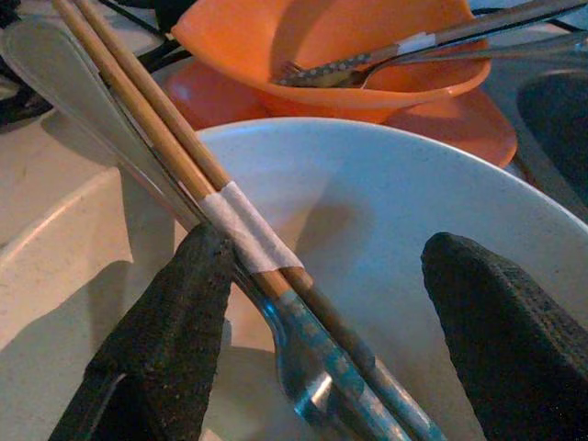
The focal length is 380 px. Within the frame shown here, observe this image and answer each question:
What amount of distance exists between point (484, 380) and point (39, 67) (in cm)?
15.4

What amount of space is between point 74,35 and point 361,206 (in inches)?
4.52

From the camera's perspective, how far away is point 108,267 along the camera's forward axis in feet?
0.39

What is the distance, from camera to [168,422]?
0.06 m

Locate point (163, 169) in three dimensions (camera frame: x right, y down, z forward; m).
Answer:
(-0.039, -0.015, 0.112)

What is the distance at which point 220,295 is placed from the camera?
89 millimetres

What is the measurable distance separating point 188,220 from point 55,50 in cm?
7.2

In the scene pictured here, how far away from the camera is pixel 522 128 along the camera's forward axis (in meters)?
0.27

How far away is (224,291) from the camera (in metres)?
0.09

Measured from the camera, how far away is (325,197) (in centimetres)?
13.9

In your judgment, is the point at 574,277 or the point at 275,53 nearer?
the point at 574,277

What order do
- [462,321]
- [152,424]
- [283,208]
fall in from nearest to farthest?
1. [152,424]
2. [462,321]
3. [283,208]

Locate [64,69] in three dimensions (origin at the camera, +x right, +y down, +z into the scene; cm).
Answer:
(-7.4, -4.9, 12.0)

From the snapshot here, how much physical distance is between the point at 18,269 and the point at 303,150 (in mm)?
92

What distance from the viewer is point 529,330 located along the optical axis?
0.06m

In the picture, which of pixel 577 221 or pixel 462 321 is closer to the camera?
pixel 462 321

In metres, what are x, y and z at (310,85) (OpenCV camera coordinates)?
(0.011, -0.088, 0.242)

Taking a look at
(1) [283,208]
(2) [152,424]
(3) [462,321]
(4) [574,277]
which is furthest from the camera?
(1) [283,208]

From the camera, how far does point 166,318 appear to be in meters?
0.07

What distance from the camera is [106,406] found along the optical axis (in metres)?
0.05

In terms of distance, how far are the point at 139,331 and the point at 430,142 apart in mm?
107

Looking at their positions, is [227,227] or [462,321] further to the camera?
[227,227]

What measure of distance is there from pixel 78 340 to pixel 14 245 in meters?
0.03
